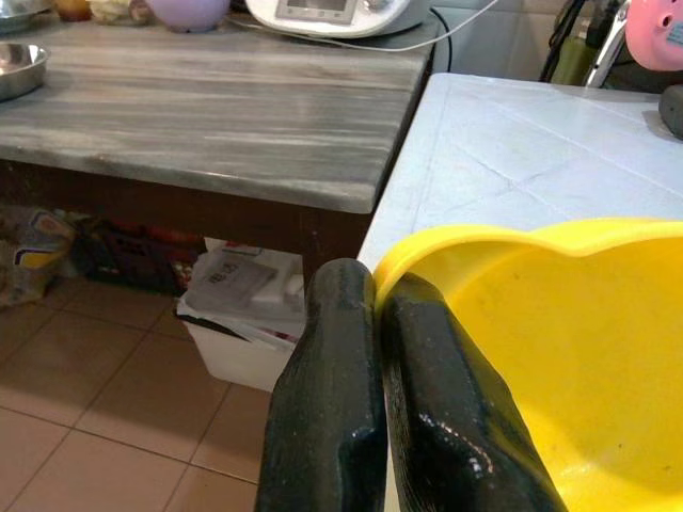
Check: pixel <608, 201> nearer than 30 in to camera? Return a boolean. true
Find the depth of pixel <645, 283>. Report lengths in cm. ~12.4 cm
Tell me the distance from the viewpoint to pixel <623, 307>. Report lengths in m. ~0.131 m
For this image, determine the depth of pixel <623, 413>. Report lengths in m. ~0.142 m
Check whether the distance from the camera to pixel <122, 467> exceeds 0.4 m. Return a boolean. true
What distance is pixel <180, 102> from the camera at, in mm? ~443 mm
